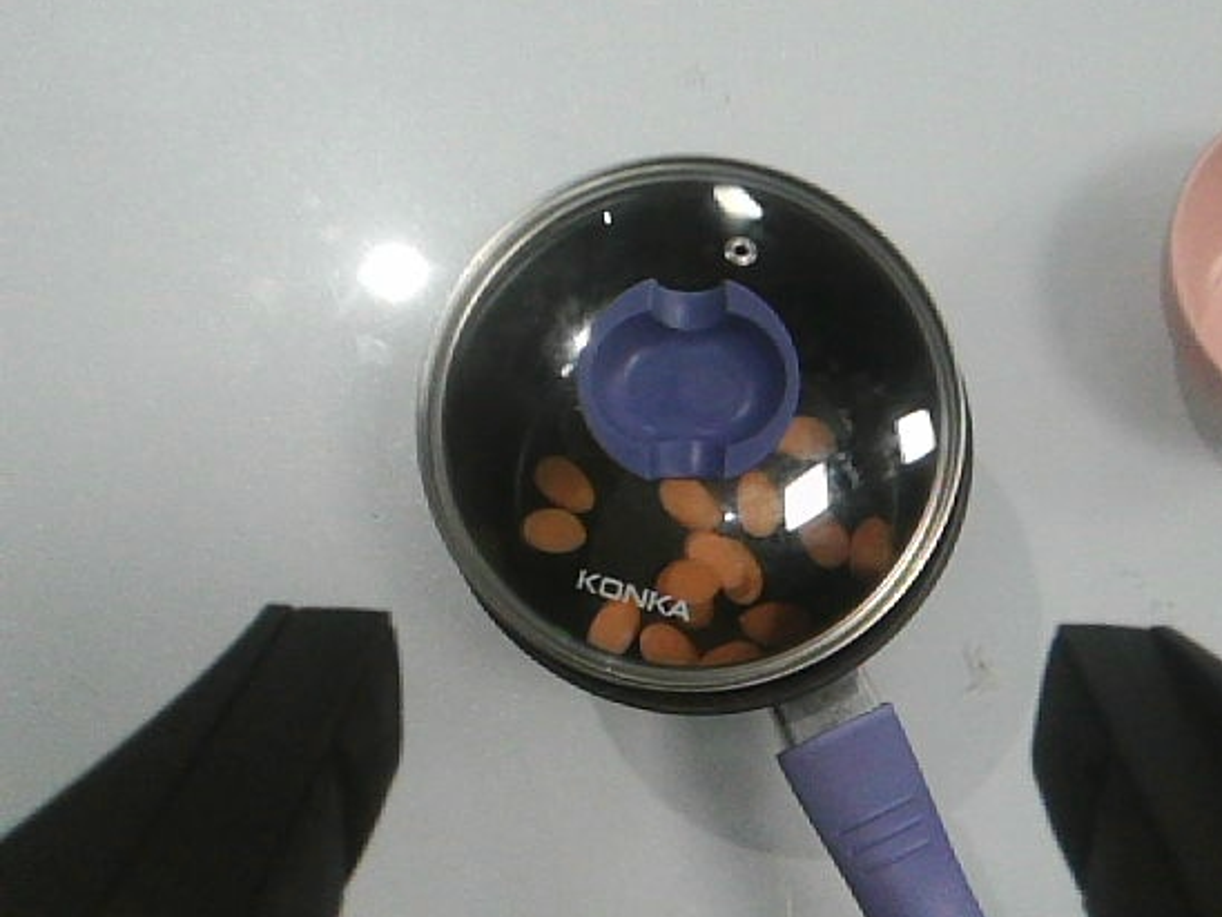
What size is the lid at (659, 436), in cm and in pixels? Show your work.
True size: about 17.2 cm
Edges: (433, 506), (945, 350)
Apparent size = sqrt((945 - 433)^2 + (506 - 350)^2) = 535 px
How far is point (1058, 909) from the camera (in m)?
0.39
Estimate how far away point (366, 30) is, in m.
0.49
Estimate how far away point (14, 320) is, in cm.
46.2
